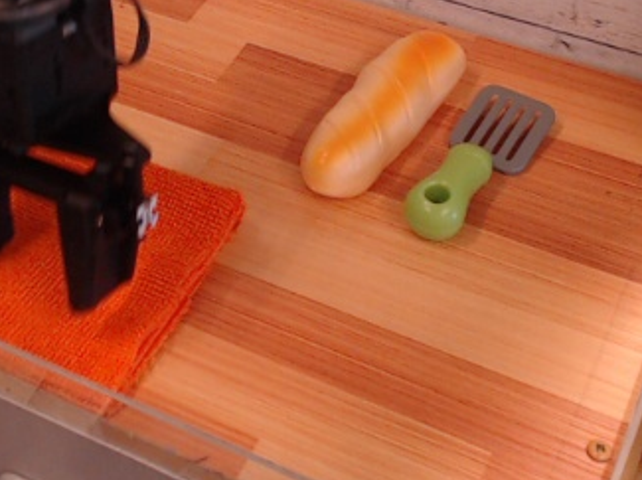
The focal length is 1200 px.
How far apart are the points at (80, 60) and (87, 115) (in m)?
0.018
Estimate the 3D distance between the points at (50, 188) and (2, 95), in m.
0.037
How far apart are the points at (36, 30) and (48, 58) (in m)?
0.012
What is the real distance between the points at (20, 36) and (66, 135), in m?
0.036
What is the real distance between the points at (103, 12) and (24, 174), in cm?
6.1
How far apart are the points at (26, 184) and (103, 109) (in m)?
0.038
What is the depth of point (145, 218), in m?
0.391
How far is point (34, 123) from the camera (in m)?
0.387
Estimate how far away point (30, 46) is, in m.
0.375
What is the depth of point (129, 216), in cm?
38.5
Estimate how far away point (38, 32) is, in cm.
37.6
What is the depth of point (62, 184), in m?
0.398
